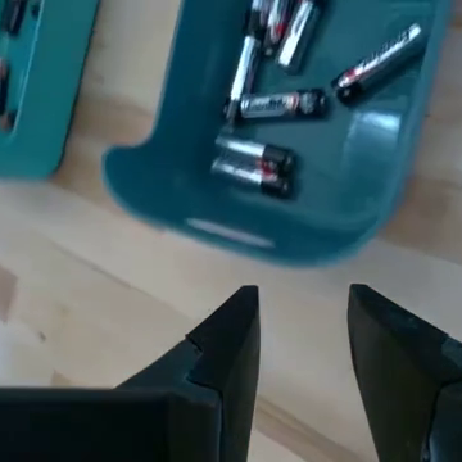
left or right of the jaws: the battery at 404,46 right
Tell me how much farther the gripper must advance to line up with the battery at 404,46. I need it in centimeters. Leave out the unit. 12.5
